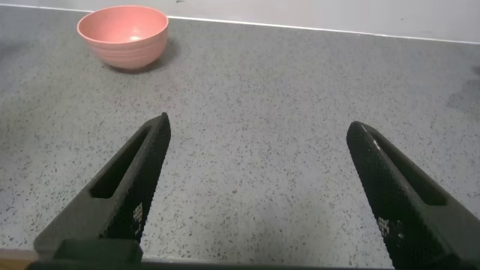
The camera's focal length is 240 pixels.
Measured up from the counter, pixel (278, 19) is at 2 cm.
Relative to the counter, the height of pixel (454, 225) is 19 cm.
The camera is 25 cm above the counter.
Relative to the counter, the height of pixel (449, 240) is 19 cm.
